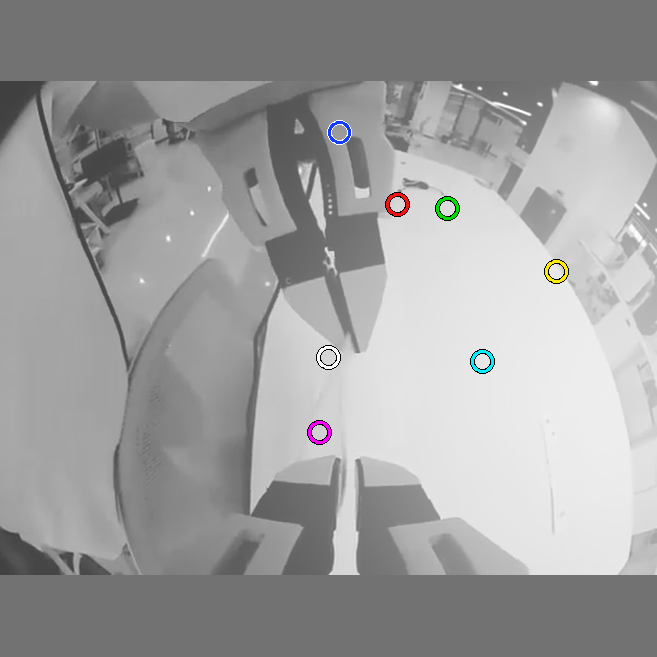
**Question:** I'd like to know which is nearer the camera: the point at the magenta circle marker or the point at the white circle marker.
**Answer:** The point at the magenta circle marker

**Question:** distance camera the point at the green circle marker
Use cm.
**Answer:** Approximately 86.2 cm

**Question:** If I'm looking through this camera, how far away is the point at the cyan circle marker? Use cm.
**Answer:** Approximately 45.7 cm

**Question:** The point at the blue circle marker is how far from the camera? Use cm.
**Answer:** Approximately 7.9 cm

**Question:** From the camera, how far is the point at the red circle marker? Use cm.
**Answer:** Approximately 79.3 cm

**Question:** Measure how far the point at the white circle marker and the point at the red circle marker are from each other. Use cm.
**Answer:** Approximately 65.2 cm

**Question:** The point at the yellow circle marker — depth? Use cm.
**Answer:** Approximately 78.7 cm

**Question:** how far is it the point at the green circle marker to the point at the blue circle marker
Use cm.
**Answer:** Approximately 99.8 cm

